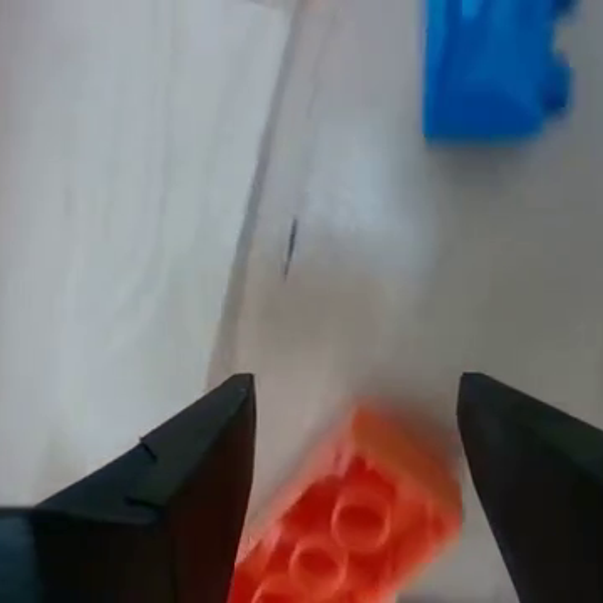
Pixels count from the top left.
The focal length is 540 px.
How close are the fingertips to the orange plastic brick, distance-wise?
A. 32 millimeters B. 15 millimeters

A.

